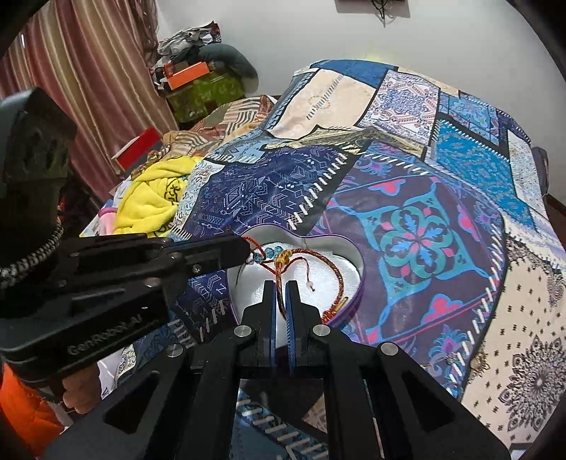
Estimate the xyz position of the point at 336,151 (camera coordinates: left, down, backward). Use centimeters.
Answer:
(-7.3, -9.9, -24.3)

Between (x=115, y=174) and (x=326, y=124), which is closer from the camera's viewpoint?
(x=326, y=124)

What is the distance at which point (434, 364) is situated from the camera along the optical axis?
0.111 metres

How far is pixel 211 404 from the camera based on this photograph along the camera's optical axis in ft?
0.146

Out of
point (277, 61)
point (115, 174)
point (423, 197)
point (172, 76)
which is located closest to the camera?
point (423, 197)

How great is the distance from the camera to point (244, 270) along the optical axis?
0.531 feet

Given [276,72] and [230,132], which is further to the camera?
[276,72]

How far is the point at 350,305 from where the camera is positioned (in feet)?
0.421

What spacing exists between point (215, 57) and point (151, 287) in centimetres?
158.8

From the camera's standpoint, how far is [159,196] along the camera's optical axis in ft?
1.342

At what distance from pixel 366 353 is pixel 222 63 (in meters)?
1.658

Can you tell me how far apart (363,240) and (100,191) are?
5.651 feet

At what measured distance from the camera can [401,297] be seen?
14.4 centimetres

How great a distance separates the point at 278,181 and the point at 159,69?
1.716 m

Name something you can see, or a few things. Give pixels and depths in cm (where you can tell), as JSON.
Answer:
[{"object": "heart-shaped purple tin", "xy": [350, 262], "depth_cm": 14.6}, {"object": "yellow blanket", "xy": [156, 195], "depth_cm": 40.9}, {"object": "braided red-and-gold cord bracelet", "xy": [320, 257]}, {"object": "blue patchwork bedspread", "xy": [442, 198], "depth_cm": 16.9}, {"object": "green box", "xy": [205, 88], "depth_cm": 116.7}]

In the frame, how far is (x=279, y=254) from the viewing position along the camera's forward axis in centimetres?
16.3

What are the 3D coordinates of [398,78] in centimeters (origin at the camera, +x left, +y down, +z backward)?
(-35.1, -44.4, -43.1)

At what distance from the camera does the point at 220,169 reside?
1.138 feet
